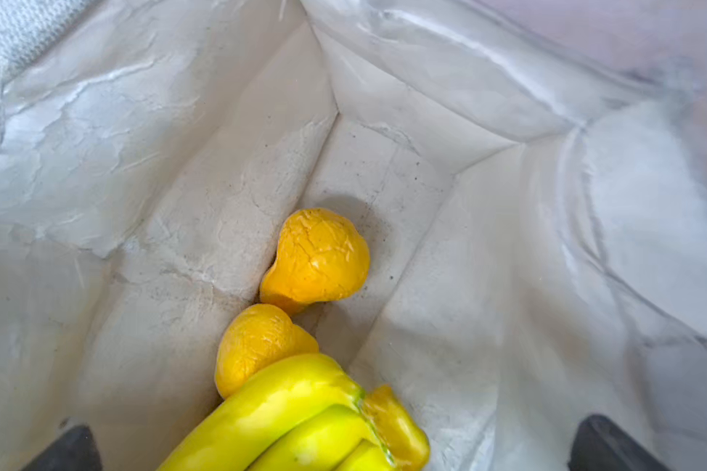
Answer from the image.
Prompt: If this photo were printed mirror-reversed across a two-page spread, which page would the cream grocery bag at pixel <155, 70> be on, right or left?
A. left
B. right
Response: B. right

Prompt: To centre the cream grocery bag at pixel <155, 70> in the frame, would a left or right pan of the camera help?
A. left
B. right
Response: A. left

